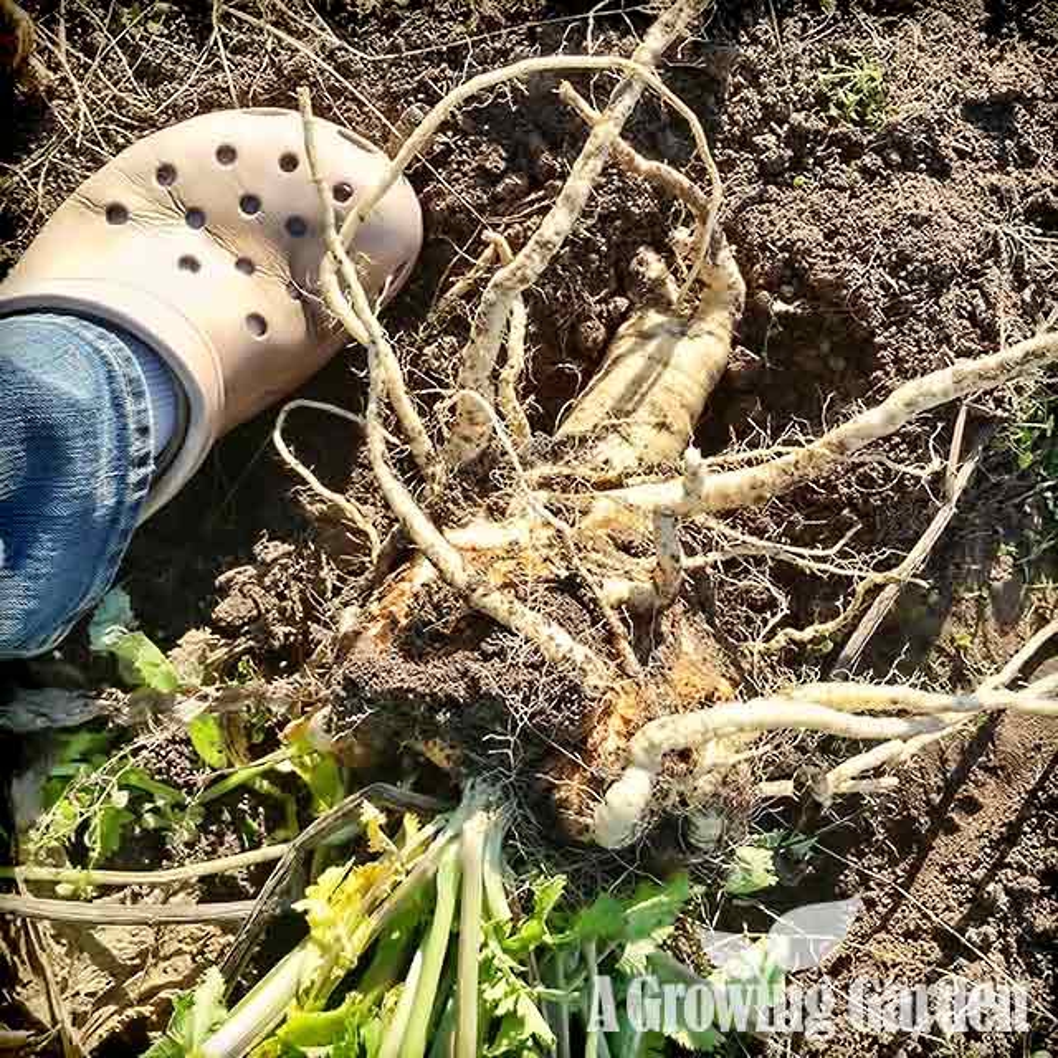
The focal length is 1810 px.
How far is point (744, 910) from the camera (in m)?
0.806
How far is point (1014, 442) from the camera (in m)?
0.820
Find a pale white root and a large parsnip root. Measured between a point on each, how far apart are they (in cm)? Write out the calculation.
Pale white root: at (400, 493), depth: about 72.8 cm
Large parsnip root: at (655, 381), depth: about 78.7 cm
Offset across the image: about 11.8 cm
Depth offset = 78.7 - 72.8 = 5.9 cm
Total distance = sqrt(offset across the image^2 + depth offset^2) = sqrt(11.8^2 + 5.9^2) = 13.2 cm
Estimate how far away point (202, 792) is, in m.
0.783
